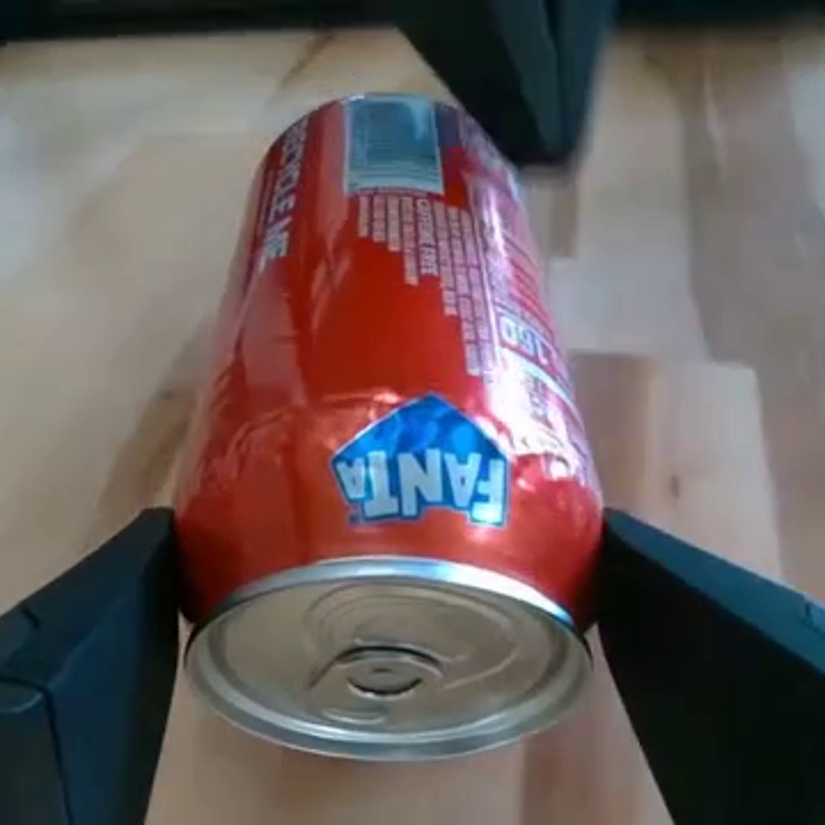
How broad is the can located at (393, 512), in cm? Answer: 5 centimetres
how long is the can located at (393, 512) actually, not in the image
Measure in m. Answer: 0.12 metres
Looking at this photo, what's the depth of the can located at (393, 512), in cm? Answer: 8 centimetres
